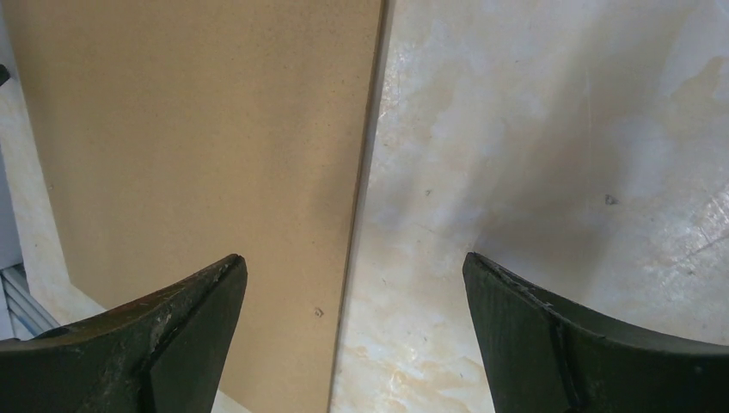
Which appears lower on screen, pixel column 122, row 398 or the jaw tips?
In the 2D image, pixel column 122, row 398 appears lower than the jaw tips.
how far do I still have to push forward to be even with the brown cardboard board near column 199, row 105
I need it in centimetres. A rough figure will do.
I'd say 9 cm.
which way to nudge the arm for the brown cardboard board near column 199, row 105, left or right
I'd say left.
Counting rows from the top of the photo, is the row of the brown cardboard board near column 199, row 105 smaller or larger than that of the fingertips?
The row number is smaller for the brown cardboard board near column 199, row 105.
